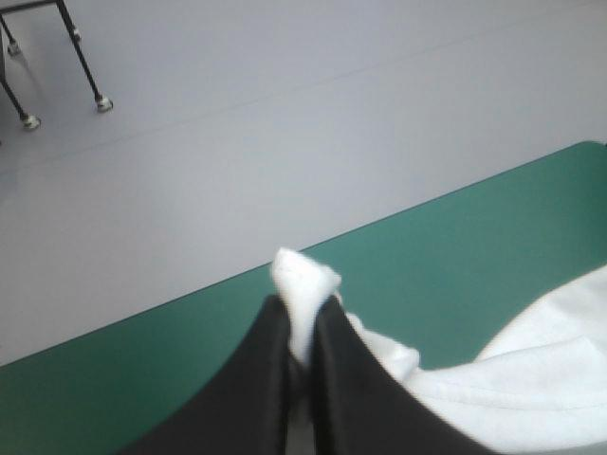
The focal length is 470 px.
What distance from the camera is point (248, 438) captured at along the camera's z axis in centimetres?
6.1

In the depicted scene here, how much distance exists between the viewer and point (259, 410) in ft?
0.226

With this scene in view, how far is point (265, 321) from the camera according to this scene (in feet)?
0.326

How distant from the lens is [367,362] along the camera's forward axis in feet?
0.278

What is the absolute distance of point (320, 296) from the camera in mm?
110

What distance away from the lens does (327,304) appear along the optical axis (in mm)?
109

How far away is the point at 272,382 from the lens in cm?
7.8

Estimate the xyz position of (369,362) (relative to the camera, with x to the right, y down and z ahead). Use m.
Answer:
(0.013, 0.029, 0.085)

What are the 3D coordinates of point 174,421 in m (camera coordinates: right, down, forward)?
(-0.017, 0.030, 0.066)

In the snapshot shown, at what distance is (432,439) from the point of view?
6.1 centimetres
